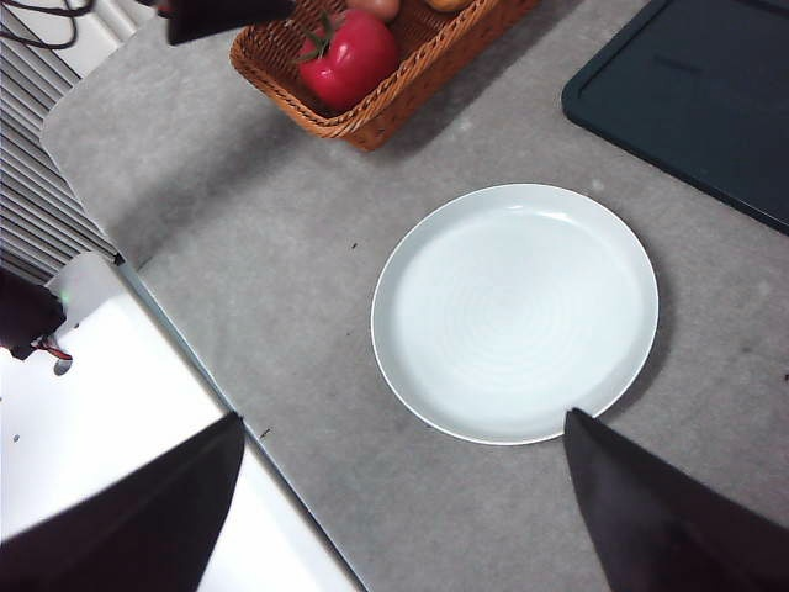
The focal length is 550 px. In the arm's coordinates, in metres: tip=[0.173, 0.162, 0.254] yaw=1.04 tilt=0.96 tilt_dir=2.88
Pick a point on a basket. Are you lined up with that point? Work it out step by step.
Basket: pixel (395, 111)
Spot straight below the gripper: (547, 548)
Offset right in the picture ≈ -0.078 m
Offset up in the picture ≈ 0.325 m
Picture right, in the arm's axes = (cos(yaw), sin(yaw)) = (cos(1.04), sin(1.04)) = (0.506, 0.862)
Picture up, in the arm's axes = (-sin(yaw), cos(yaw)) = (-0.862, 0.506)
Move = offset right × picture right + offset up × picture up = -0.078 × (0.506, 0.862) + 0.325 × (-0.862, 0.506) = (-0.320, 0.097) m
Goal = tip + move = (0.173, 0.162) + (-0.320, 0.097) = (-0.147, 0.259) m
Length of the move = √((-0.320)² + 0.097²) = 0.334 m
Lined up (within 0.02 m)? 0.334 ≥ 0.02, so no
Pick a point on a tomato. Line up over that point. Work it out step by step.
Tomato: pixel (348, 57)
Spot straight below the gripper: (547, 548)
Offset right in the picture ≈ -0.106 m
Offset up in the picture ≈ 0.359 m
Picture right, in the arm's axes = (cos(yaw), sin(yaw)) = (cos(1.04), sin(1.04)) = (0.506, 0.862)
Picture up, in the arm's axes = (-sin(yaw), cos(yaw)) = (-0.862, 0.506)
Move = offset right × picture right + offset up × picture up = -0.106 × (0.506, 0.862) + 0.359 × (-0.862, 0.506) = (-0.363, 0.090) m
Goal = tip + move = (0.173, 0.162) + (-0.363, 0.090) = (-0.190, 0.252) m
Length of the move = √((-0.363)² + 0.090²) = 0.374 m
Lined up to begin with (within 0.02 m)? 0.374 ≥ 0.02, so no
